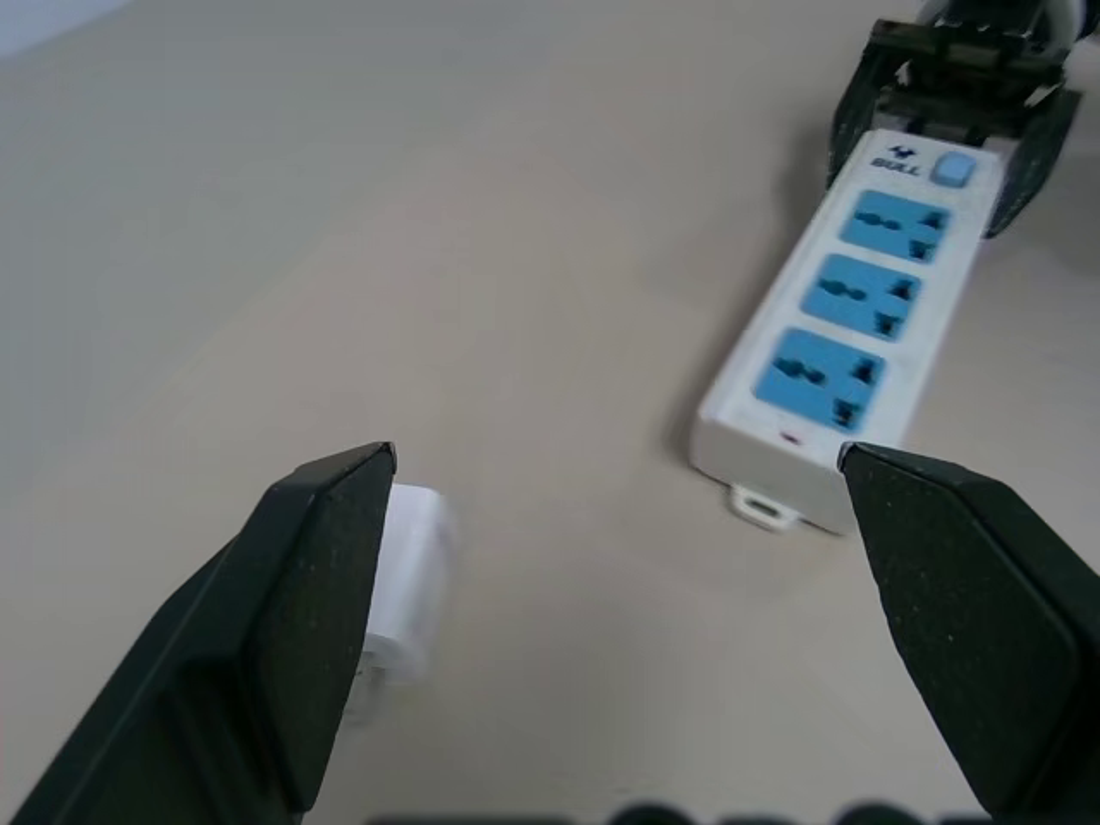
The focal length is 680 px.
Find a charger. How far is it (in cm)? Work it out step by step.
Position in the image: (408, 585)
Edges: (387, 688), (429, 489)
Size in the image = sqrt((429 - 387)^2 + (688 - 489)^2) = 203 px
Real size: about 5.7 cm
Distance = focal length * real size / size in the image = 680 * 5.7 / 203 = 19.1 cm
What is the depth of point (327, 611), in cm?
7.4
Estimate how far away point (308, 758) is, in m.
0.069
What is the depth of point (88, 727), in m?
0.054
